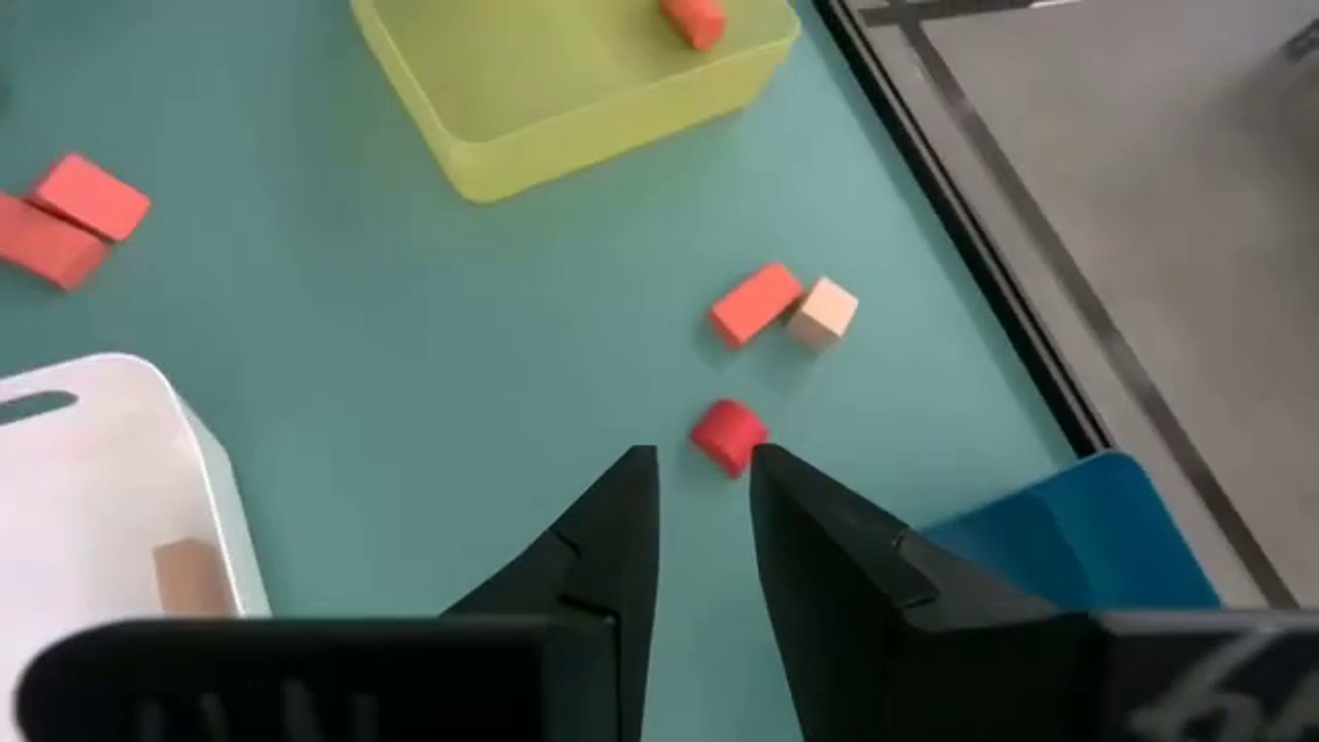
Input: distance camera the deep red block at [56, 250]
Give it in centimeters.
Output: 34.7 cm.
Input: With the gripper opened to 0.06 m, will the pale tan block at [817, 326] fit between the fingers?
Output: Yes.
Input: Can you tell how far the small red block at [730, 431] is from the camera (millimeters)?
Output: 382 mm.
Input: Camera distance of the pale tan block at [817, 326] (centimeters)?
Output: 41.5 cm.
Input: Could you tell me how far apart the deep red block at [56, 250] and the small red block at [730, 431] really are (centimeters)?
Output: 36.9 cm.
